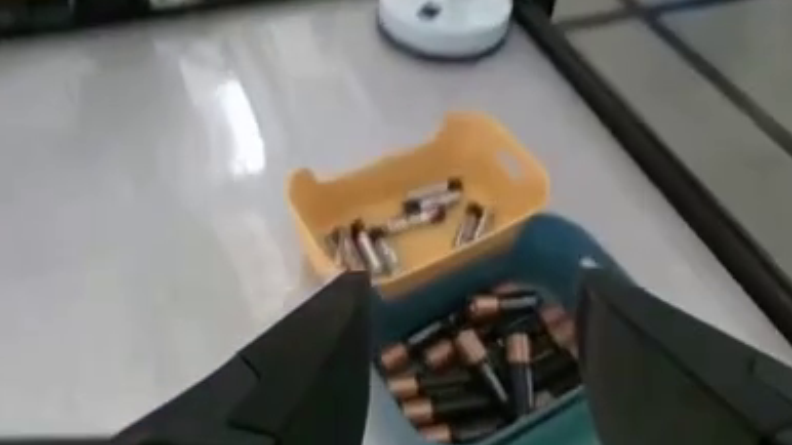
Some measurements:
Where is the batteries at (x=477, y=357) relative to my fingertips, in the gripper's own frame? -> Right 0.025 meters, down 0.159 meters, forward 0.226 meters
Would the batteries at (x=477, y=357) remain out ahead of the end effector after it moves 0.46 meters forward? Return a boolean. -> False
